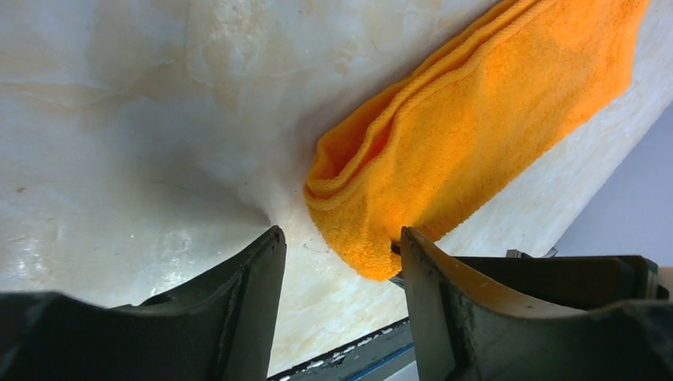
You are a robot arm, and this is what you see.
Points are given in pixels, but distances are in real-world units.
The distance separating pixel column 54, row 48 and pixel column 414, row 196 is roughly 14.9cm.
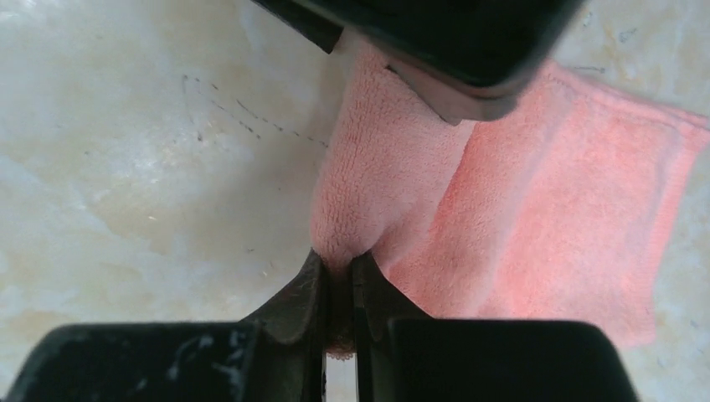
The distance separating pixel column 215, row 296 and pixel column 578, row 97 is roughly 18.4cm.
